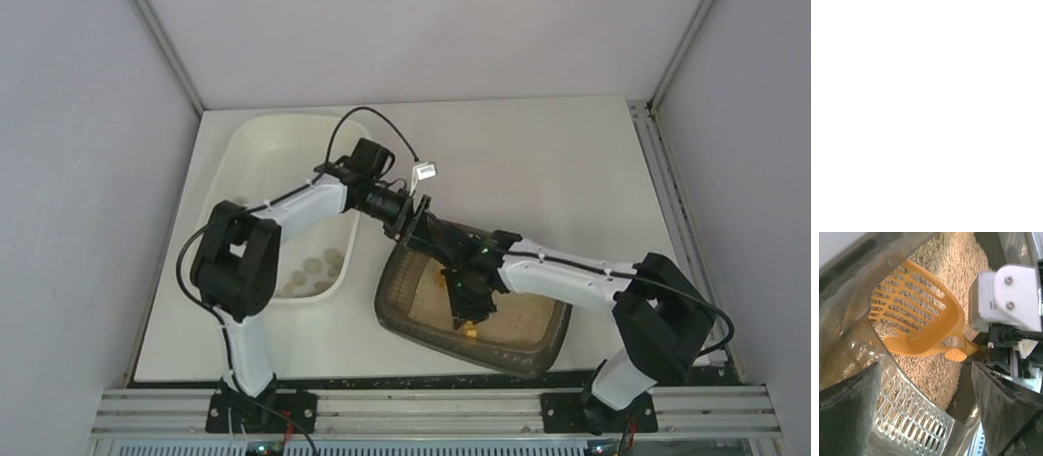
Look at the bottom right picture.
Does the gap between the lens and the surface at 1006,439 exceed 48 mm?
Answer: Yes.
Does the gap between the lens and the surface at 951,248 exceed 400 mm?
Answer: No.
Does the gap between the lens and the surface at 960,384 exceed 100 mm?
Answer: Yes.
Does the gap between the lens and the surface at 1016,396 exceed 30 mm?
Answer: Yes.
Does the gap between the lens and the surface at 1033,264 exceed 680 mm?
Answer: No.
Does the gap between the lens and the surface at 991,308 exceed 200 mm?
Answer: No.
